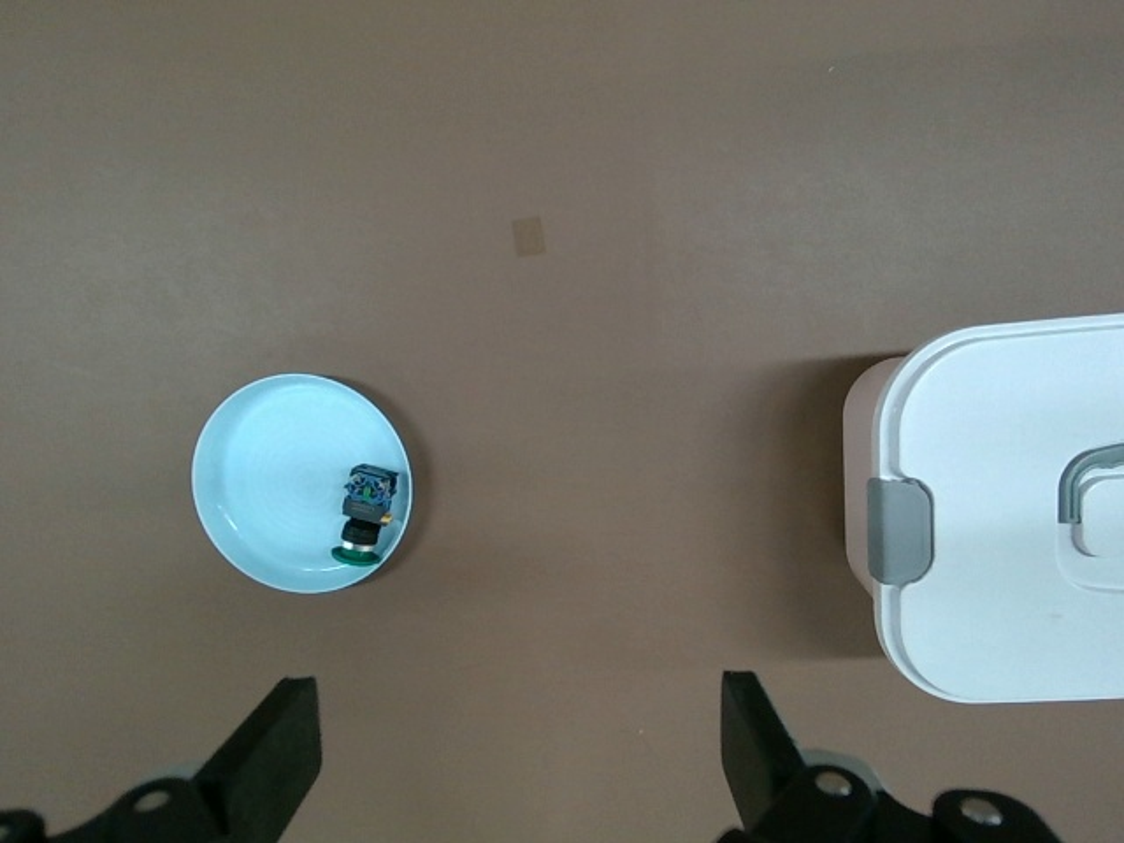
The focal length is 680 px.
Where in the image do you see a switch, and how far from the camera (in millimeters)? (x=366, y=513), 549 mm
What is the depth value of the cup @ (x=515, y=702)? Can't see any cup.
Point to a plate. (x=266, y=475)
